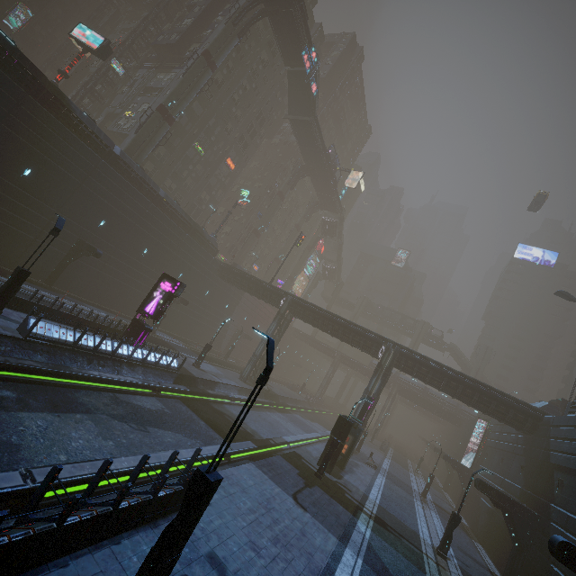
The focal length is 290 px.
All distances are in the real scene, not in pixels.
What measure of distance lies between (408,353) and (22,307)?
100ft

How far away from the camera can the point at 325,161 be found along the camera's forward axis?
52.5 metres

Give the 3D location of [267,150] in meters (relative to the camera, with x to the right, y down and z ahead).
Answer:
(-4.66, -31.57, 66.25)

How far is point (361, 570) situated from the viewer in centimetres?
1097

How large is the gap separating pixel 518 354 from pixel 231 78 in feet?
299

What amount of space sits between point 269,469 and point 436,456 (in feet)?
198

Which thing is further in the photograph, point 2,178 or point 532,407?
point 532,407

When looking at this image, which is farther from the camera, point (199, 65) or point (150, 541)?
point (199, 65)

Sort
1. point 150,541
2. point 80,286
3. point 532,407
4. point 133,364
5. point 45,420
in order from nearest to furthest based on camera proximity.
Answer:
point 150,541, point 45,420, point 133,364, point 532,407, point 80,286

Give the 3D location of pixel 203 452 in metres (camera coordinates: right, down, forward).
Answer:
(-3.97, 7.75, 13.59)

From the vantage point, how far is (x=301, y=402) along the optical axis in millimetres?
50094

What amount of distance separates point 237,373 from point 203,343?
11232 millimetres

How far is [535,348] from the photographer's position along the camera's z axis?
247 ft

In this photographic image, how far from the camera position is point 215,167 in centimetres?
4788

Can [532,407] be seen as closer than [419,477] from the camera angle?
Yes

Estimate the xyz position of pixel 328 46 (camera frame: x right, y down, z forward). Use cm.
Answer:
(989, -5837, 6956)

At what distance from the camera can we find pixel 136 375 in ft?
61.8

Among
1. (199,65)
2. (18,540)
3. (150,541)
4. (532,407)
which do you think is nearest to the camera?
(18,540)

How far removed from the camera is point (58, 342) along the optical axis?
579 inches

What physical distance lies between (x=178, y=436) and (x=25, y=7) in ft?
292

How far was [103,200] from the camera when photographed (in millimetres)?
27156

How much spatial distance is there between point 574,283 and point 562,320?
11.3 metres

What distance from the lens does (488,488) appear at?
64.5 feet
